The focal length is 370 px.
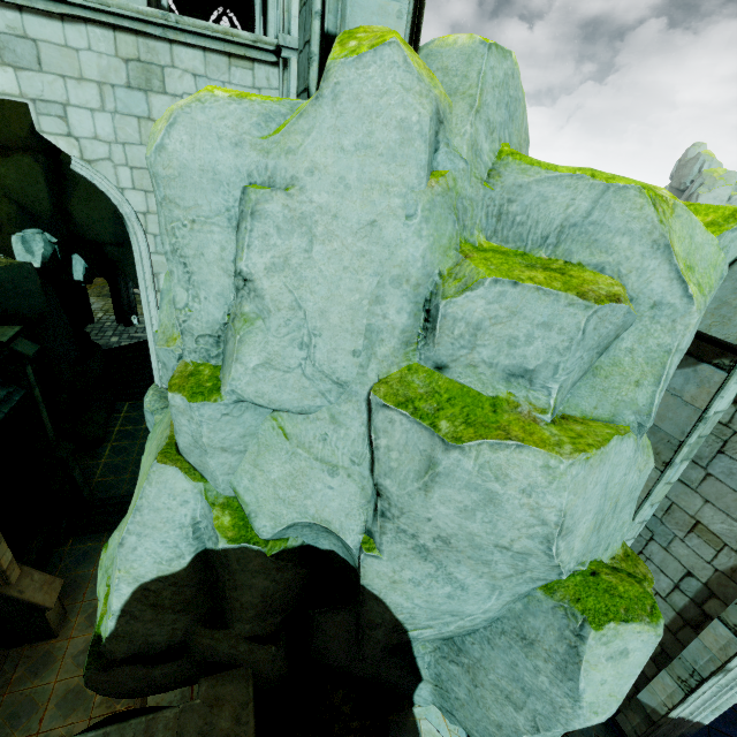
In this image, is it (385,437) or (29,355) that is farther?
(29,355)

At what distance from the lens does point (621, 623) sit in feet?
11.1

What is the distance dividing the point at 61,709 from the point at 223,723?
10836 millimetres

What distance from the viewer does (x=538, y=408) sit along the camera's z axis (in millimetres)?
3295

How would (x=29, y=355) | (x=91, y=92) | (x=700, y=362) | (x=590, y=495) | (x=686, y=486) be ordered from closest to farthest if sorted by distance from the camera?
(x=590, y=495)
(x=700, y=362)
(x=686, y=486)
(x=91, y=92)
(x=29, y=355)

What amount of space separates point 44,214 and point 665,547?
81.2 ft

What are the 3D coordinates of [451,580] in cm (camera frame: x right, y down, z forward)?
(86, 219, 379)

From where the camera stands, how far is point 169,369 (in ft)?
15.0

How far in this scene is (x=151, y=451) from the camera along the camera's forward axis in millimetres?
5043

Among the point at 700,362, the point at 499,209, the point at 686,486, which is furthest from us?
the point at 686,486

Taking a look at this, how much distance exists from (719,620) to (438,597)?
12.3 feet

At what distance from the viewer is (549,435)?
3.08m

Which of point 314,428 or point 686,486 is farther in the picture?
point 686,486

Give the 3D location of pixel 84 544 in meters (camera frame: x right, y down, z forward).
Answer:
(-11.82, 7.31, 15.34)

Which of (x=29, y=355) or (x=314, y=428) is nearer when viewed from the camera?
(x=314, y=428)

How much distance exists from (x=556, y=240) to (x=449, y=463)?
2.47 metres

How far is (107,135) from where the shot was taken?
22.2 ft

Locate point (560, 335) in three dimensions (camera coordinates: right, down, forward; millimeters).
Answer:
(1620, -277, 3113)

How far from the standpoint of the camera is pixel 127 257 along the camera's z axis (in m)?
19.1

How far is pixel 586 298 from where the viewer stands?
2.99 metres

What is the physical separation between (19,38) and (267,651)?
33.4 ft

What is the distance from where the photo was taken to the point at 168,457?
14.9 ft

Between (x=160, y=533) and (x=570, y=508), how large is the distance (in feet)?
15.7
